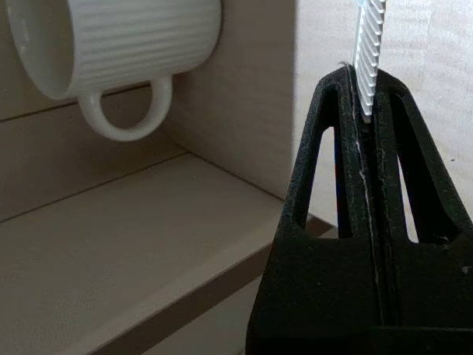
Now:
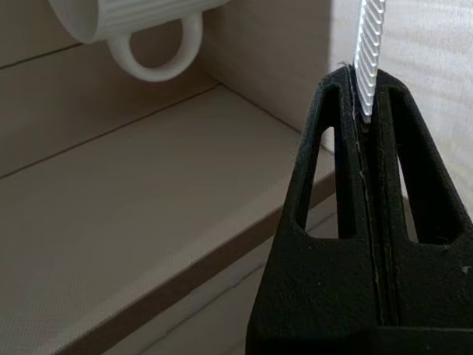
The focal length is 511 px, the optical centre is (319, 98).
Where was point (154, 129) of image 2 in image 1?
[120, 191]
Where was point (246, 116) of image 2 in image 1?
[213, 178]
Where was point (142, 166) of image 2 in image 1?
[107, 224]
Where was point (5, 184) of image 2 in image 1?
out of view
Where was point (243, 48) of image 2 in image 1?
[211, 111]
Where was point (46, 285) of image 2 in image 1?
out of view
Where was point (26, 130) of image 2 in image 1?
out of view
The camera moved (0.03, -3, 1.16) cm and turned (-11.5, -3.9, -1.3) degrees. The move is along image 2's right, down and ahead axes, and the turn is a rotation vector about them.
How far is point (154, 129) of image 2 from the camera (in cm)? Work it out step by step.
In image 1: (120, 191)
Lens distortion: small
With the camera's turn undone = (120, 191) rotated by (11.5, 3.9, 1.3) degrees = (161, 82)
Parallax in y = 82 - 129 = -47 px
Pixels from centre = 82 - 98 = -16 px
Depth = (focal length · move down - pixels from centre · move ahead) / parallax = (511 · (-3) - (-16) · 1.16) / (-47) = (-1533 - (-18.56)) / (-47) = -1514.44 / (-47) = 32.2 cm
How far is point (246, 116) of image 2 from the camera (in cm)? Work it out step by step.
In image 1: (213, 178)
Lens distortion: small
With the camera's turn undone = (213, 178) rotated by (11.5, 3.9, 1.3) degrees = (249, 72)
Parallax in y = 72 - 116 = -44 px
Pixels from centre = 72 - 98 = -26 px
Depth = (focal length · move down - pixels from centre · move ahead) / parallax = (511 · (-3) - (-26) · 1.16) / (-44) = (-1533 - (-30.16)) / (-44) = -1502.84 / (-44) = 34.2 cm
